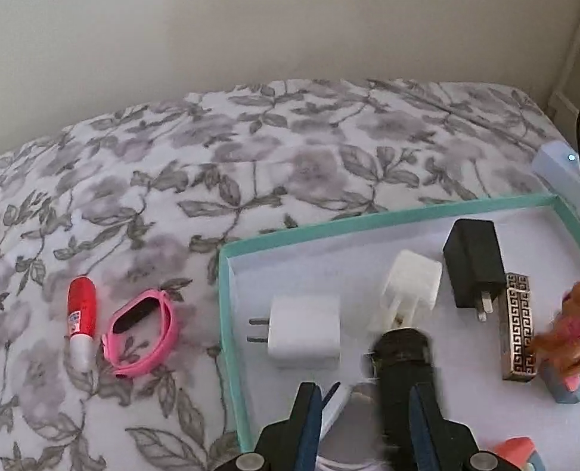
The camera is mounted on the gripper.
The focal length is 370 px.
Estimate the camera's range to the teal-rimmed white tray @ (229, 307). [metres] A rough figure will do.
Close to 0.23 m.
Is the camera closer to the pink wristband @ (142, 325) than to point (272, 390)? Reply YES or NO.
NO.
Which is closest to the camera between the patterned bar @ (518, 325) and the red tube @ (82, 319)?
The patterned bar is closer to the camera.
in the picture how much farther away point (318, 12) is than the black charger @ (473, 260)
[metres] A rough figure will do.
0.22 m behind.
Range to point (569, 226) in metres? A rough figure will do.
0.25 m or so.
